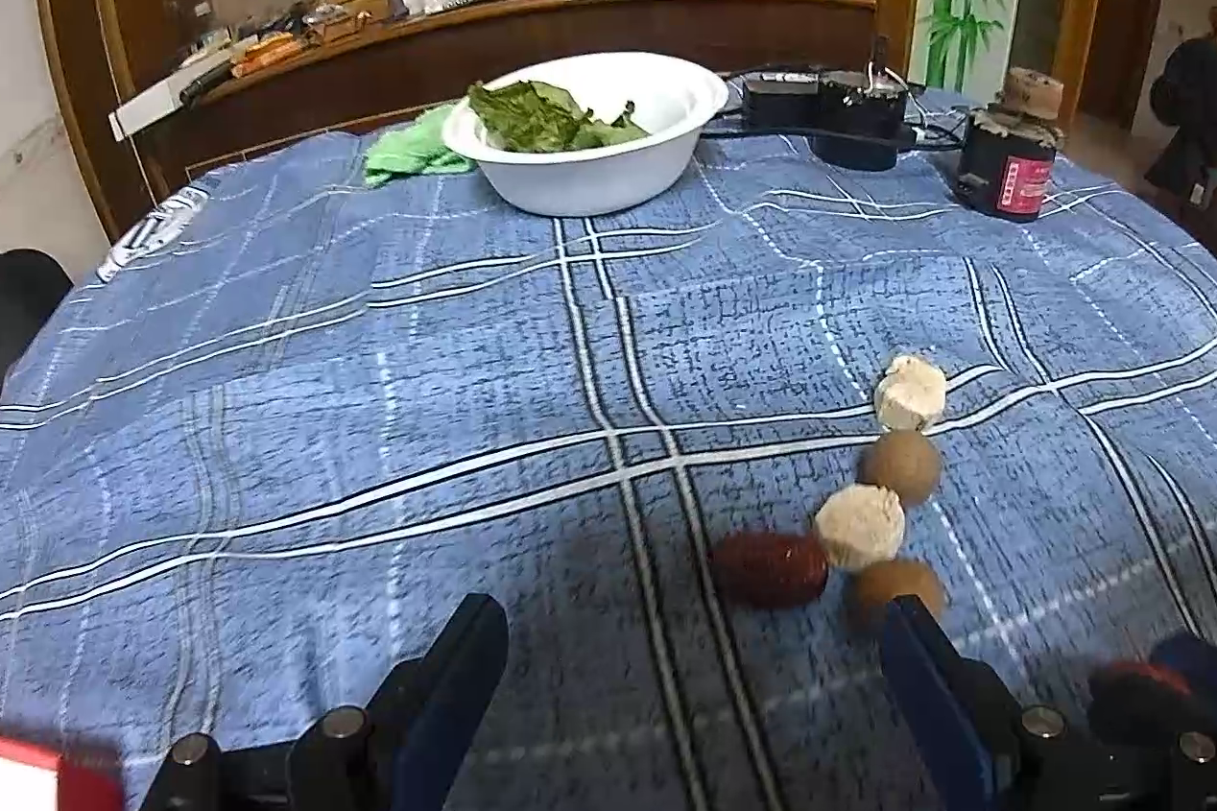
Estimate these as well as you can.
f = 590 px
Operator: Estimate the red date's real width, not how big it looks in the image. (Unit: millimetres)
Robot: 19 millimetres
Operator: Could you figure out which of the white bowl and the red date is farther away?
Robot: The white bowl
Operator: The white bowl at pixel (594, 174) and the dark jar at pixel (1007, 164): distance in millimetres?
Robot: 215 millimetres
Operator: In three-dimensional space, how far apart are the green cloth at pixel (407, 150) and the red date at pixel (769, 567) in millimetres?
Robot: 360 millimetres
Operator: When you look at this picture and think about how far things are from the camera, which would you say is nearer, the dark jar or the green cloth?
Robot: The dark jar
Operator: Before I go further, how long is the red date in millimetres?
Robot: 28 millimetres
